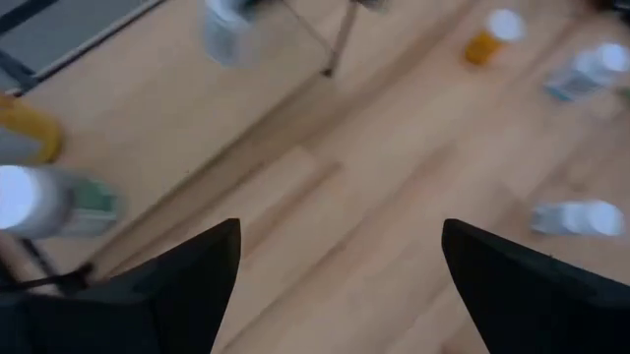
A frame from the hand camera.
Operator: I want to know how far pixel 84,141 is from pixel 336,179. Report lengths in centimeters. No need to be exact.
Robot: 30
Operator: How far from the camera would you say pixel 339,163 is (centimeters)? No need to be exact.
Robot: 43
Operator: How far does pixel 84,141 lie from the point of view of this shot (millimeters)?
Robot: 361
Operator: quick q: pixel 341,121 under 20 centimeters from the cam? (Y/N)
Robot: N.
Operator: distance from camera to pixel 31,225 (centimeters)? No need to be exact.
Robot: 25
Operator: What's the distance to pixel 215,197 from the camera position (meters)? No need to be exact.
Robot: 0.41
